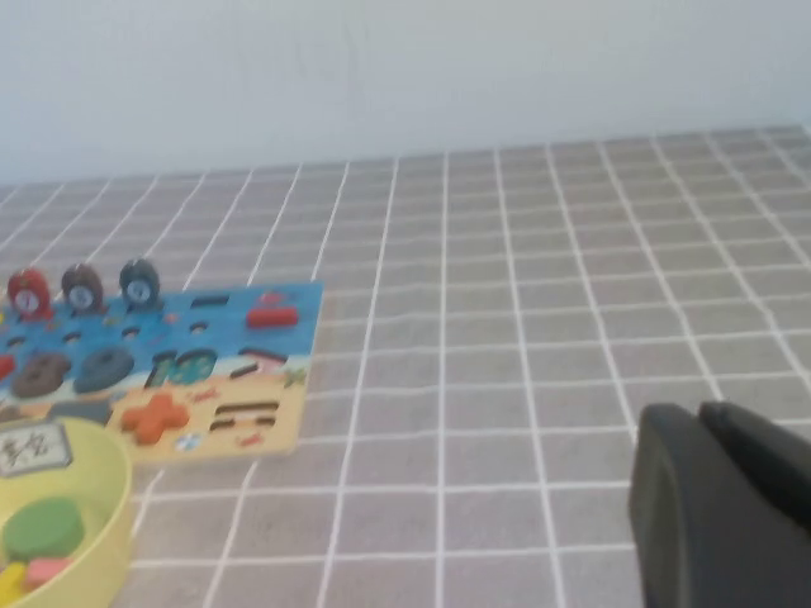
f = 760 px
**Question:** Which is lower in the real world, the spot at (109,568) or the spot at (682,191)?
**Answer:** spot at (682,191)

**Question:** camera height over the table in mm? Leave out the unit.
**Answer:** 263

